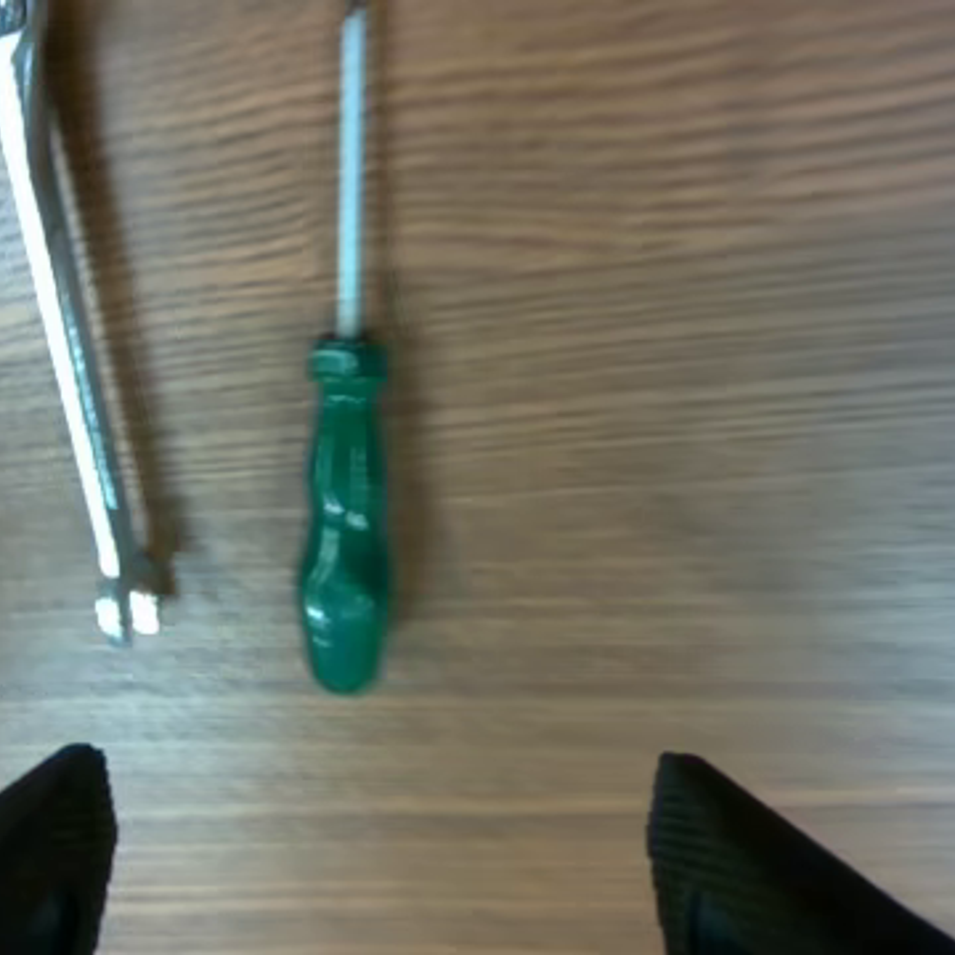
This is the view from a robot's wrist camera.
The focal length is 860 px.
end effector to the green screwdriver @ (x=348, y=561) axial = 6.9 cm
